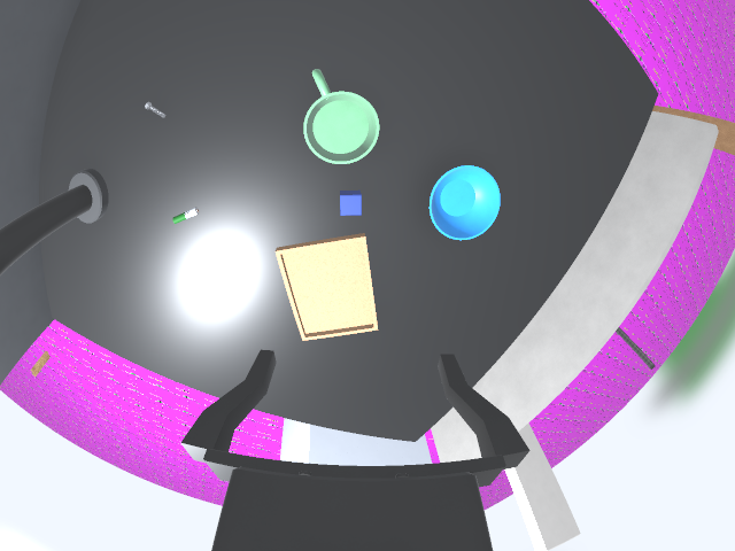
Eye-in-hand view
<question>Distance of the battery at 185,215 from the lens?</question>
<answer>The camera is 36.8 centimetres from the battery at 185,215.</answer>
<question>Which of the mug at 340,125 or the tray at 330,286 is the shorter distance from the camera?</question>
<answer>Closer: the mug</answer>
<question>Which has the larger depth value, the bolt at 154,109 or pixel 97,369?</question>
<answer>Pixel 97,369 lies farther out.</answer>
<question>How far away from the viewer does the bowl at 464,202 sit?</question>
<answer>Depth: 40.8 centimetres.</answer>
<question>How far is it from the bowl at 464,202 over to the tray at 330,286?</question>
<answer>~23.7 centimetres</answer>
